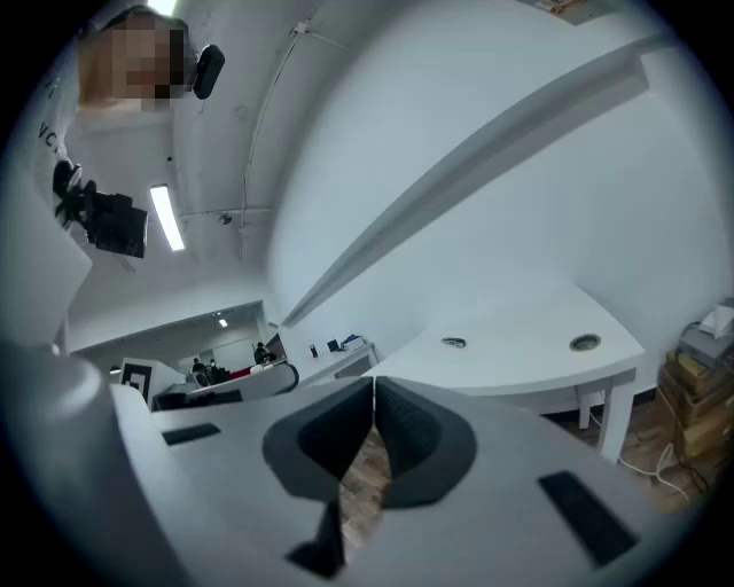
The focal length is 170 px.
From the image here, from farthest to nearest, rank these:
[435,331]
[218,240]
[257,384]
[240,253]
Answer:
[240,253] → [218,240] → [435,331] → [257,384]

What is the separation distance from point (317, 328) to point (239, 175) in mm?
2403

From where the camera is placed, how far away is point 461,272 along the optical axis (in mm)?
838

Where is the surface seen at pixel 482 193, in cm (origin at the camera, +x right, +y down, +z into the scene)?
(54.0, -47.1, 67.4)

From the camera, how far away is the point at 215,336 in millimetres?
4160

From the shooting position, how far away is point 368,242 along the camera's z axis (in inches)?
49.84

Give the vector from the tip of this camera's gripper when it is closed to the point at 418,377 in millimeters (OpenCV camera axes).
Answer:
(154, 208, 374)

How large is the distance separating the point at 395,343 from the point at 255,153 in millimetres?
2608

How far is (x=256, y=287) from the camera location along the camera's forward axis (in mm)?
3326

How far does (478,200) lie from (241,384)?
3.303 feet

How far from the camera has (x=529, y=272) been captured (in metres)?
0.60

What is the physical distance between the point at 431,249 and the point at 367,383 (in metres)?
0.95

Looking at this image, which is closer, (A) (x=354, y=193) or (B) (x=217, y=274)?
(A) (x=354, y=193)

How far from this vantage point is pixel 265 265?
3260 millimetres

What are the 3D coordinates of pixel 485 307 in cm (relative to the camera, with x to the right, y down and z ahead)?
(58.8, 8.3, 77.5)

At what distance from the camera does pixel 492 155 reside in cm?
58.1

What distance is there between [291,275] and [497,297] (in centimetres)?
216.9

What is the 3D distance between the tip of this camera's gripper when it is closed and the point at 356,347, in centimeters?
139.9

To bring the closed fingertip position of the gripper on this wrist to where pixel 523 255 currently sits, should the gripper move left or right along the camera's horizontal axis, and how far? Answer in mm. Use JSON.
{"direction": "right", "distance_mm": 691}

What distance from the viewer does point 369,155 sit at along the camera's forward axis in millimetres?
896

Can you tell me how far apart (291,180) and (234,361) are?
526.8cm

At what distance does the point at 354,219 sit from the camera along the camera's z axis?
43.35 inches

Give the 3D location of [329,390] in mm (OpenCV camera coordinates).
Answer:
(-21, 54, 85)

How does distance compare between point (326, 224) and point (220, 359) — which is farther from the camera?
point (220, 359)

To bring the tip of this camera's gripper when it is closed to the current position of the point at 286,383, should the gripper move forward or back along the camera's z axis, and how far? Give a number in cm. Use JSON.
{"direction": "forward", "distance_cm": 3.4}

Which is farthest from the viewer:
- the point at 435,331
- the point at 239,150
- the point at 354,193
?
the point at 239,150
